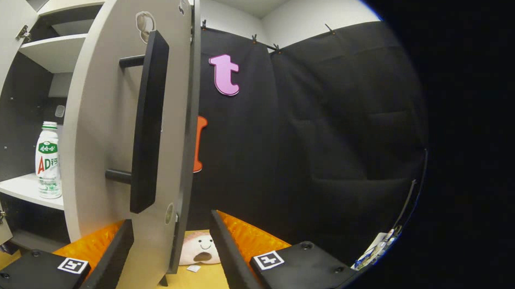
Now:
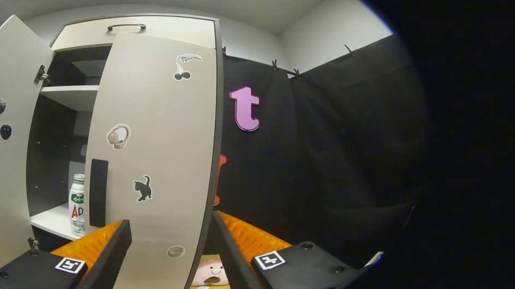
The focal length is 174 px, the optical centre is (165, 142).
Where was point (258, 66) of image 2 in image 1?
[238, 39]
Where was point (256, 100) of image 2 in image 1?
[236, 67]
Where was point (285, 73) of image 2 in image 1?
[264, 47]
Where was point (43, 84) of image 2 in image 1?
[23, 41]
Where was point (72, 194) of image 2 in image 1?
[39, 144]
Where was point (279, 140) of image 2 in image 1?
[260, 107]
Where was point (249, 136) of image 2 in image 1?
[228, 101]
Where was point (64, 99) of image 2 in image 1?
[42, 58]
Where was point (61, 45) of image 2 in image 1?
[46, 10]
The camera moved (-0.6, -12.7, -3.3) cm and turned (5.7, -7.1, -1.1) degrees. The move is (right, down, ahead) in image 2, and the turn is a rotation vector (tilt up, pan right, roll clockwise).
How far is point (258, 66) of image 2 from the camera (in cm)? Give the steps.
Match in image 1: (238, 39)
Lens distortion: too large to triangulate
Depth ≈ 102.4 cm
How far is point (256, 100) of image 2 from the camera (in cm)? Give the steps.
Match in image 1: (236, 67)
Lens distortion: too large to triangulate
Depth ≈ 95.6 cm
